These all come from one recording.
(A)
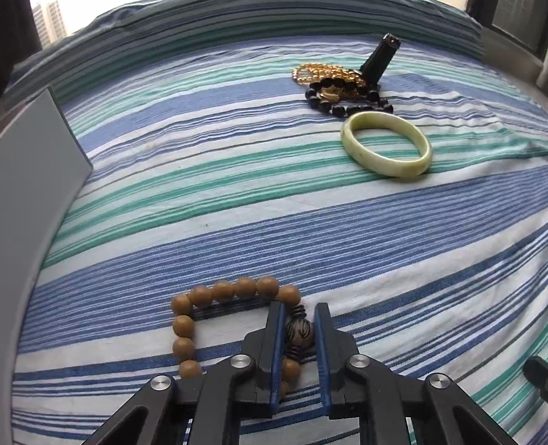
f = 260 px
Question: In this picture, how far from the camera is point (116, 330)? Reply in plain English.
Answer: About 0.118 m.

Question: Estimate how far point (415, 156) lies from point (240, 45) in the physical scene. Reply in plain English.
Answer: About 0.347 m apart.

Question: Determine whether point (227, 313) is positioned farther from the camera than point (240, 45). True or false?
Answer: false

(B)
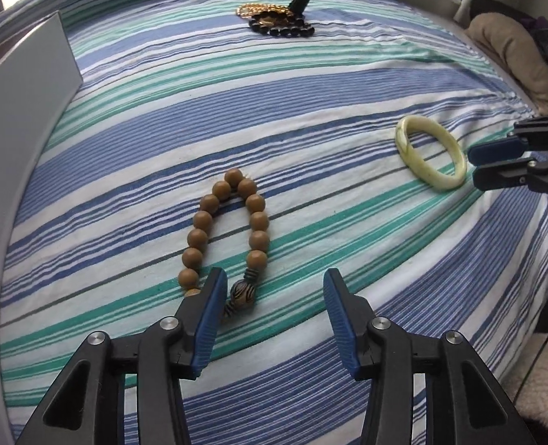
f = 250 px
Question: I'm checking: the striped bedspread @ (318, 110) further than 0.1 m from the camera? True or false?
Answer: true

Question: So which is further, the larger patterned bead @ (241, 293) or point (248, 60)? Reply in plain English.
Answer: I think point (248, 60).

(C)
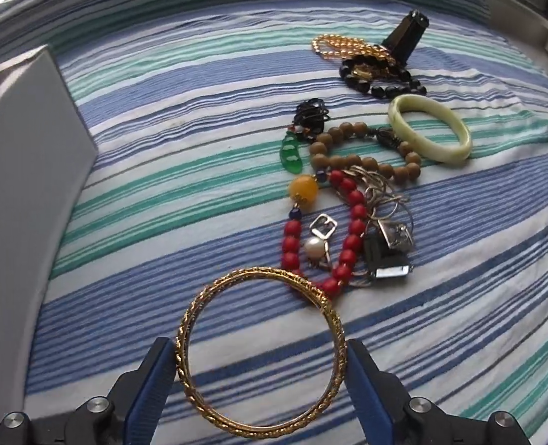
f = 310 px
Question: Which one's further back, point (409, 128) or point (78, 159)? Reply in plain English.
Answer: The farther one is point (409, 128).

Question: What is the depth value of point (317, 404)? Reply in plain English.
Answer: Estimated at 0.102 m.

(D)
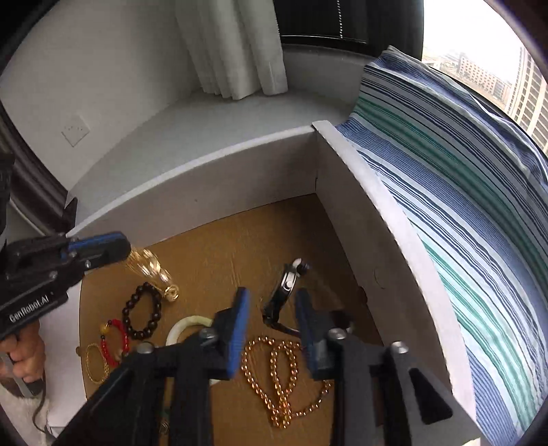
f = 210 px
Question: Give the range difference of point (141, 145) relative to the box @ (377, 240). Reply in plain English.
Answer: Looks like 0.321 m.

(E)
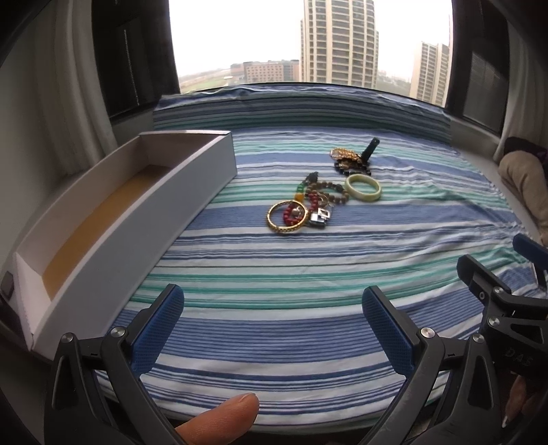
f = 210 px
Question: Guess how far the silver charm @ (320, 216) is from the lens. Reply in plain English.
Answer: I'd estimate 0.326 m.

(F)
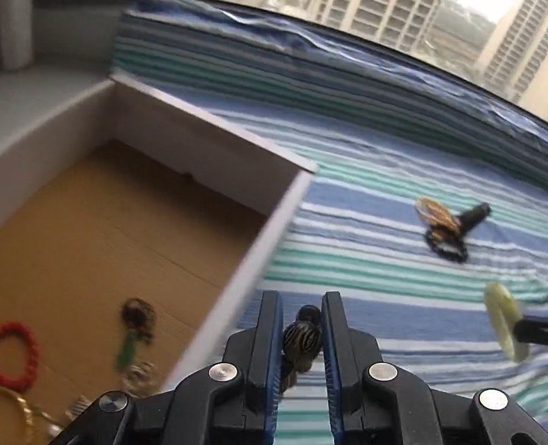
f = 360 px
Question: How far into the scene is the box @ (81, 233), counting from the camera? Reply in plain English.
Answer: Somewhere near 0.374 m.

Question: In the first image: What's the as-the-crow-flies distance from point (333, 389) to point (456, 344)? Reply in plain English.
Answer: My estimate is 0.088 m.

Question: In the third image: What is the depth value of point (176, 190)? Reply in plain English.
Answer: Roughly 0.184 m.

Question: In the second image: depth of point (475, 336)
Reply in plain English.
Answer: Close to 0.125 m.

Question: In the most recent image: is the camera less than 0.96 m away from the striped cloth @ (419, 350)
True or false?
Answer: true

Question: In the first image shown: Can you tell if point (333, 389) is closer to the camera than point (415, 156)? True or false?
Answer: true

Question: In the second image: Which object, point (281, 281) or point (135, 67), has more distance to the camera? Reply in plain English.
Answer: Probably point (135, 67).

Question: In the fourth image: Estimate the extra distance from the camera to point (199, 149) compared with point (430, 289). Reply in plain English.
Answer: 0.280 m farther.

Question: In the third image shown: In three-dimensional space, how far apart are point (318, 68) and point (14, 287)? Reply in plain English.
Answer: 0.297 m

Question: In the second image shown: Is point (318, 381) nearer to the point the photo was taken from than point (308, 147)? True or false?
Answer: true

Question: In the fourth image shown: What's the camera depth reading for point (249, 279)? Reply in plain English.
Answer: Point (249, 279) sits about 0.223 m away.

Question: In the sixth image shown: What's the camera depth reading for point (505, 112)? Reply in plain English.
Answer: Roughly 0.746 m from the viewpoint.

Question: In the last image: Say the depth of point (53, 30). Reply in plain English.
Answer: 0.563 m, roughly.

